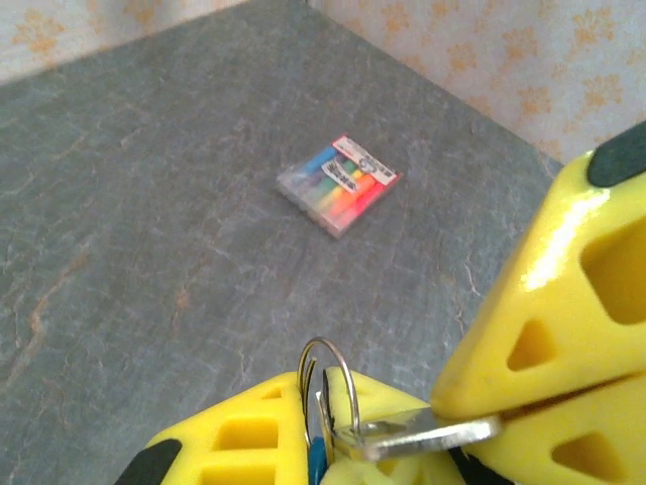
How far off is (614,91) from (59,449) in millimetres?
785

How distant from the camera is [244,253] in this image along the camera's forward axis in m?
0.40

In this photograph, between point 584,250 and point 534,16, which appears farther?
point 534,16

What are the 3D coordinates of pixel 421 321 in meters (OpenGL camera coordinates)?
(0.106, -0.080, -0.405)

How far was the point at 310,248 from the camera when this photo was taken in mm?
425

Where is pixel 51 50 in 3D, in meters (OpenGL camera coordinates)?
(-0.327, 0.237, -0.483)

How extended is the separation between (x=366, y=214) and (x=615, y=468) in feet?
1.42

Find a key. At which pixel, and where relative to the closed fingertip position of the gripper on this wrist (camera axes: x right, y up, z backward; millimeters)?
(436, 435), offset (15, 9, 40)

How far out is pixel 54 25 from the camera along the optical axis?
0.47 meters

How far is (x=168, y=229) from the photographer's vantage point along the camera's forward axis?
39.6cm

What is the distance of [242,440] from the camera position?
7.4 centimetres

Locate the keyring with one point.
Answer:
(329, 371)

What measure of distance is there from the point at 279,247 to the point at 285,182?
0.08 metres

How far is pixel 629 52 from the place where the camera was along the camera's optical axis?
0.55 meters

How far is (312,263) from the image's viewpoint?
0.41 m

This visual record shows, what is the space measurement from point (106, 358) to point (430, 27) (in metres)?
0.70

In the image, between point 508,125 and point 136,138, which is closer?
point 136,138

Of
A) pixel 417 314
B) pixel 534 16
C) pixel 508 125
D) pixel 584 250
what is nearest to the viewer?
pixel 584 250

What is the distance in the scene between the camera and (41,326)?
31.9 centimetres
